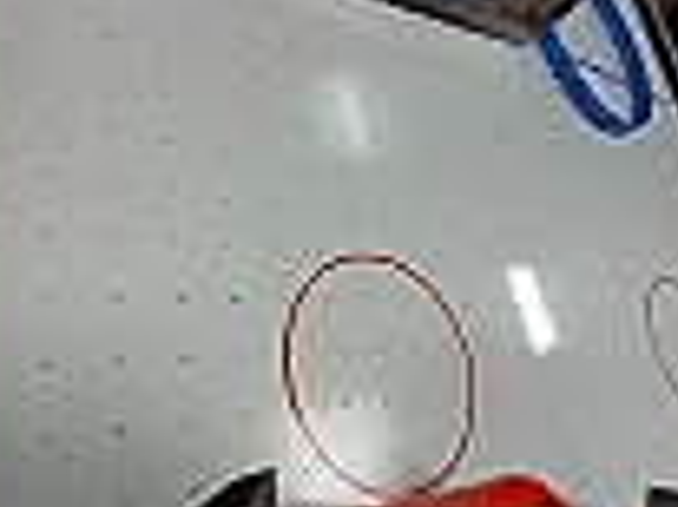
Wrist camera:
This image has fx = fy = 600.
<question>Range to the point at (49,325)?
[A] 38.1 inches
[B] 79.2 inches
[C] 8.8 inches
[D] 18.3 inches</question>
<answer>C</answer>
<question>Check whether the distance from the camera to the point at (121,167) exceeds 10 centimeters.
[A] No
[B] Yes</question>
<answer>B</answer>
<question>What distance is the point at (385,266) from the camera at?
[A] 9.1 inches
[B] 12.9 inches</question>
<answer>B</answer>
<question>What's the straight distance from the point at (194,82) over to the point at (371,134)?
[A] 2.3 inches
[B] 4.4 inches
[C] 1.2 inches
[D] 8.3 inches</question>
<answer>B</answer>
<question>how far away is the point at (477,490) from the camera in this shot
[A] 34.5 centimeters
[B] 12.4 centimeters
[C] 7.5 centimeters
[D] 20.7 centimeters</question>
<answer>D</answer>
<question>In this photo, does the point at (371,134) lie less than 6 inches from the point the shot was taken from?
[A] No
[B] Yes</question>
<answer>A</answer>
